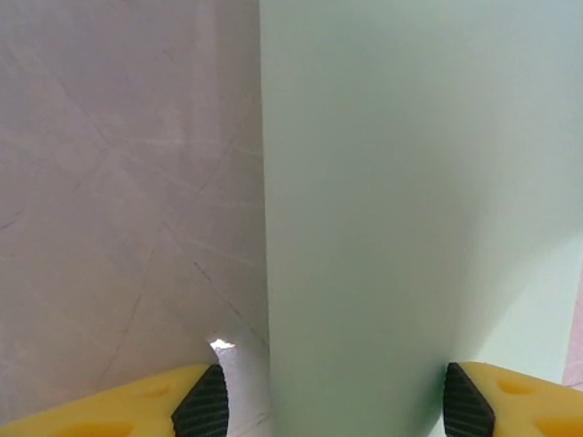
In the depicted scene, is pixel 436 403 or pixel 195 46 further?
pixel 436 403

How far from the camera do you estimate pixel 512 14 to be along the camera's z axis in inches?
3.52

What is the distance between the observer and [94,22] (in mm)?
69

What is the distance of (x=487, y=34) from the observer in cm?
8.9

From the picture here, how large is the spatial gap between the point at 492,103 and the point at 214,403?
7.6cm

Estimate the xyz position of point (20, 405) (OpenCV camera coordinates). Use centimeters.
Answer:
(-4.3, 3.0, 8.4)

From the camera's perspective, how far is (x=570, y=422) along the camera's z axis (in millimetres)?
67

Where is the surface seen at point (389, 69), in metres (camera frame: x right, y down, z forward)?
(0.017, -0.026, 0.084)

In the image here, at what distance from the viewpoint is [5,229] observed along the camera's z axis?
7.4cm

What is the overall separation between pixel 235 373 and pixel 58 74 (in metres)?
0.059

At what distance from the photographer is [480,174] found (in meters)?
0.098

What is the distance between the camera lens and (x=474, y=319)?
0.357 ft

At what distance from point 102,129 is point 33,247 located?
2.0 cm

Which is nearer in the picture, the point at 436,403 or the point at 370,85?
the point at 370,85

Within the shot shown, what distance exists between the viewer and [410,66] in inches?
3.35

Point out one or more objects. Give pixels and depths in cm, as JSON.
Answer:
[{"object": "paper", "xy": [437, 147], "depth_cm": 9.2}]

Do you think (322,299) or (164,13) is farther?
(322,299)
